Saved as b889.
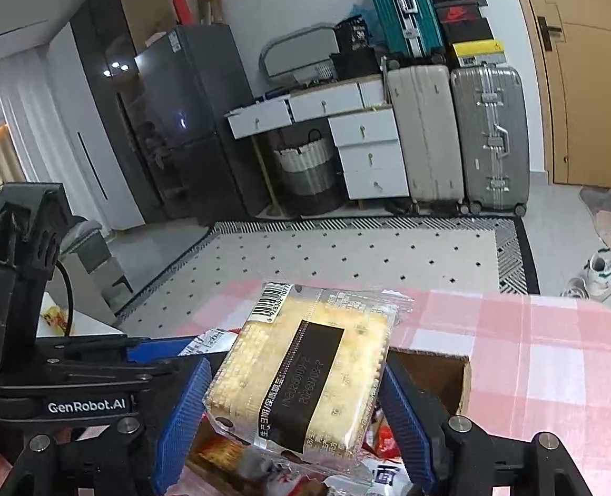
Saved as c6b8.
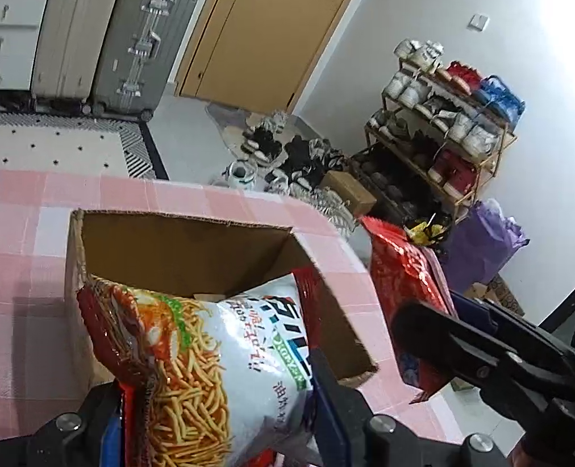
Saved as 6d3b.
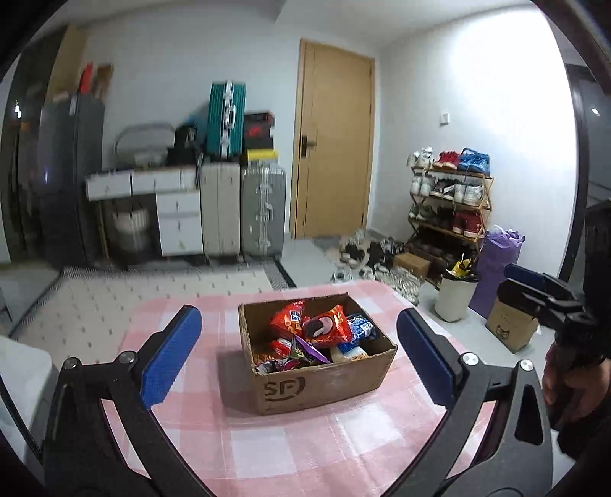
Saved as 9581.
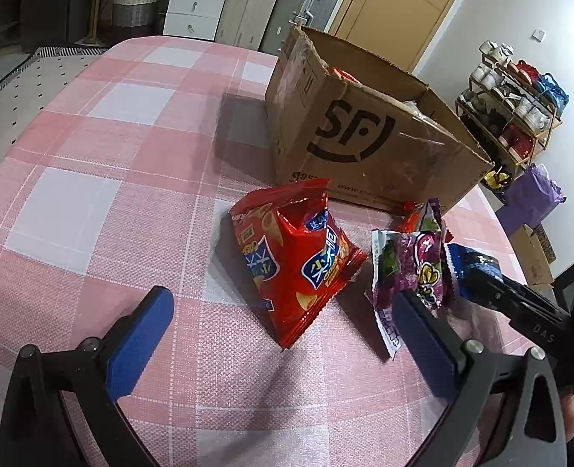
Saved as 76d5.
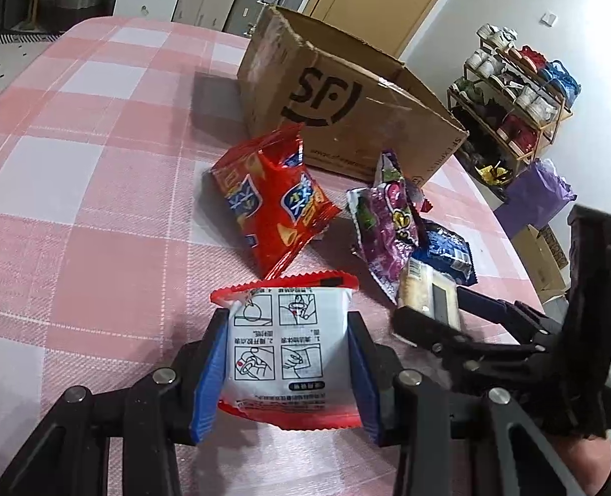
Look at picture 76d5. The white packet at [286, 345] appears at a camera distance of 0.10 metres.
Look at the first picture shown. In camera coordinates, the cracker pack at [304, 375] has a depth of 0.10 metres.
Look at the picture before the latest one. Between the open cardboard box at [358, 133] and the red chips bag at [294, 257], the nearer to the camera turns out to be the red chips bag.
